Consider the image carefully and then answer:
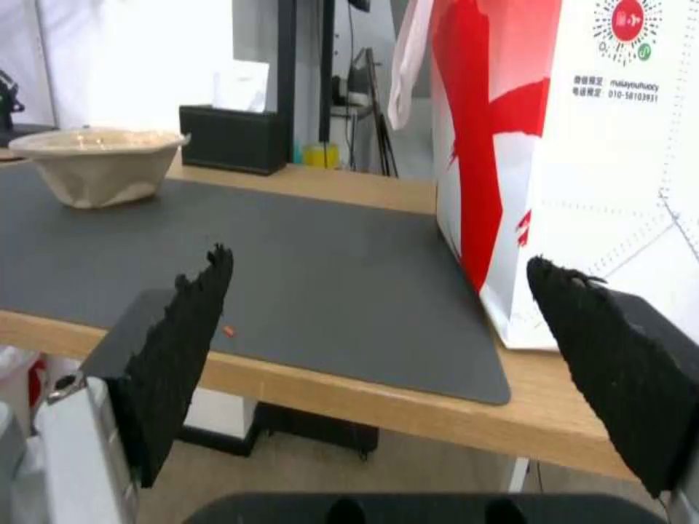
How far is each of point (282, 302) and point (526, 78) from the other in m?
0.249

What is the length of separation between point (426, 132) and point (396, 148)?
26.6 cm

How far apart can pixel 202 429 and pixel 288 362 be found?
1.210 meters

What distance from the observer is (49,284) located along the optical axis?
33.5 cm

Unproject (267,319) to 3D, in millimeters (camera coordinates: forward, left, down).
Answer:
(318, 76, 37)

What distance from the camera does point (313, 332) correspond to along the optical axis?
1.010 ft

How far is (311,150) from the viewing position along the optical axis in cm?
112.1

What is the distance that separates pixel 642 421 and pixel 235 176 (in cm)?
73.0

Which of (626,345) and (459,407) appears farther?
(459,407)

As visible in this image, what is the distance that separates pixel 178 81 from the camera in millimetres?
899

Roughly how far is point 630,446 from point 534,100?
22.0 centimetres

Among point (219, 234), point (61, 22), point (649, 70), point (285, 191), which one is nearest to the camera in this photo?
point (649, 70)

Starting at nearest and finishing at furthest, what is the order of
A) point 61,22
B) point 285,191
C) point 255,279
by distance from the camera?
1. point 255,279
2. point 285,191
3. point 61,22

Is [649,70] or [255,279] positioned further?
[255,279]

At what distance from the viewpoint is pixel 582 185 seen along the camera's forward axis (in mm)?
265

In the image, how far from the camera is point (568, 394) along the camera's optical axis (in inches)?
10.62

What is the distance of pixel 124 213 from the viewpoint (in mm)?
492

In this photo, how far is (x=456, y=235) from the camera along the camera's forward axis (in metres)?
0.377

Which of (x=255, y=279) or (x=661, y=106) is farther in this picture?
(x=255, y=279)

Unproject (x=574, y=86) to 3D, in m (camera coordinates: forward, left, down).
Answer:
(0.249, -0.158, -0.095)

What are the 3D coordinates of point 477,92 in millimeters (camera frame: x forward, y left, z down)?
(297, -105, -109)

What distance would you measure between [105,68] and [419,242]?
93.3cm

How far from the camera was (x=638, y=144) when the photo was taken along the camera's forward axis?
255 mm
